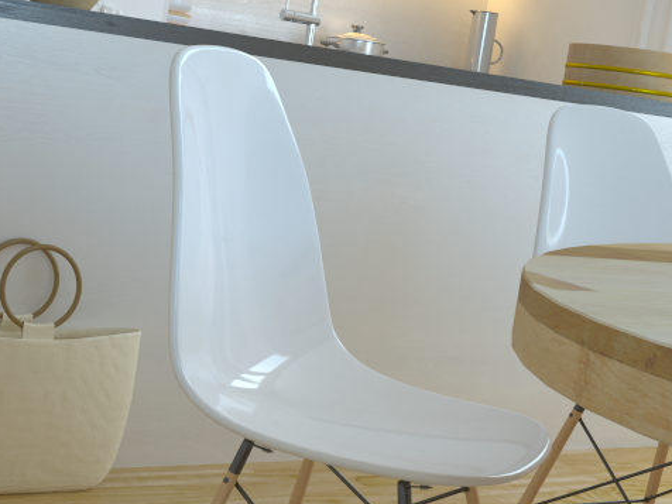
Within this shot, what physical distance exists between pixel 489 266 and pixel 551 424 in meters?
0.51

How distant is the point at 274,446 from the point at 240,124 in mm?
480

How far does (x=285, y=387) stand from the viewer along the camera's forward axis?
5.50 feet

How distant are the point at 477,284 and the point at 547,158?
0.98 meters

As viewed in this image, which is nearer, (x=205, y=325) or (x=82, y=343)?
(x=205, y=325)

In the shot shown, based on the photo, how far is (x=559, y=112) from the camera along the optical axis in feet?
7.32

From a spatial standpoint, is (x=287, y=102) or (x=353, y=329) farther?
(x=353, y=329)

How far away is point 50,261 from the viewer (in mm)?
2479

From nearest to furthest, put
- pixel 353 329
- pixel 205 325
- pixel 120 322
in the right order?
pixel 205 325 < pixel 120 322 < pixel 353 329

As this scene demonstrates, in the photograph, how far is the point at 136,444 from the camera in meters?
2.68

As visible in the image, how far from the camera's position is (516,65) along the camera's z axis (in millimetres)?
5925

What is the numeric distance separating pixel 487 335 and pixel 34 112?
134 centimetres

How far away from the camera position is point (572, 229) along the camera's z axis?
2238 millimetres

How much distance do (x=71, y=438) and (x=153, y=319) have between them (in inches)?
13.2

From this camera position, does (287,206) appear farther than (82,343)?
No

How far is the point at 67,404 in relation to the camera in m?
2.40

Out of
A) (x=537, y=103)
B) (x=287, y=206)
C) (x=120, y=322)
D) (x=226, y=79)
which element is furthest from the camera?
(x=537, y=103)

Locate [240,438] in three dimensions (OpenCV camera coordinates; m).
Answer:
(-0.22, 0.42, 2.83)

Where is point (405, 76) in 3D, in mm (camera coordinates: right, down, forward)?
(160, -404, 2900)

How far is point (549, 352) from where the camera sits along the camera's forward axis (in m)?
1.02

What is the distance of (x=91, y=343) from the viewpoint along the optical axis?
95.2 inches

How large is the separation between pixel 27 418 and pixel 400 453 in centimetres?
107

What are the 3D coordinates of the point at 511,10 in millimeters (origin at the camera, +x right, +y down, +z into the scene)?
(823, -1140, 5966)
